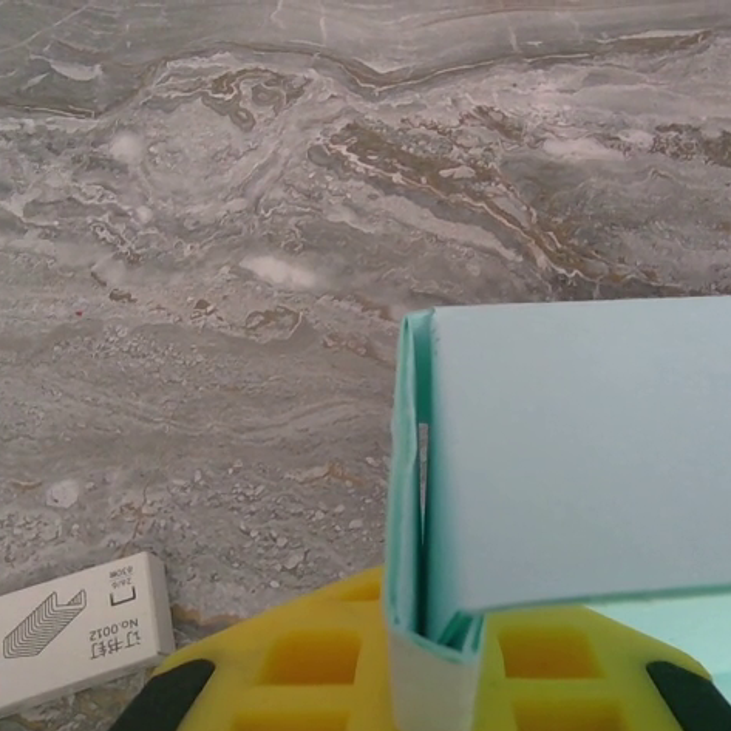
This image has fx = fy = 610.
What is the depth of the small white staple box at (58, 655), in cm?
17.3
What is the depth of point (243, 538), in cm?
19.8
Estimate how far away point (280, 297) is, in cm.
24.6
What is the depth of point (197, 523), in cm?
20.0
